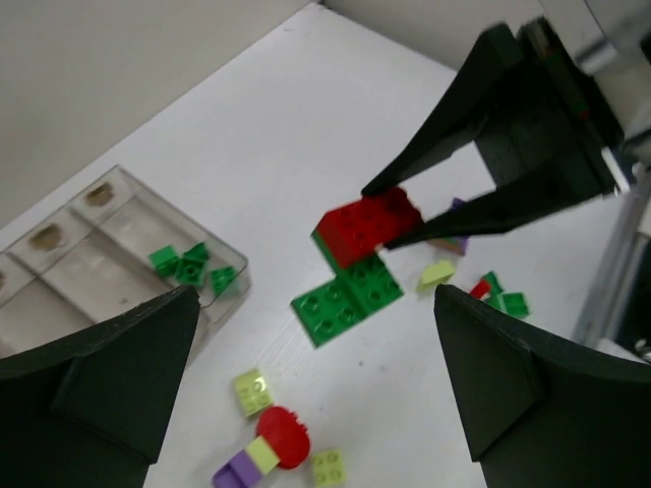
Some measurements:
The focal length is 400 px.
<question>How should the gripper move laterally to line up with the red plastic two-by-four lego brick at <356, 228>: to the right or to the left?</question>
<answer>right</answer>
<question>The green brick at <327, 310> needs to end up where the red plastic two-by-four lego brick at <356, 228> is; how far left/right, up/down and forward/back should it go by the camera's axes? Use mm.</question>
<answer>right: 17, up: 48 and back: 0</answer>
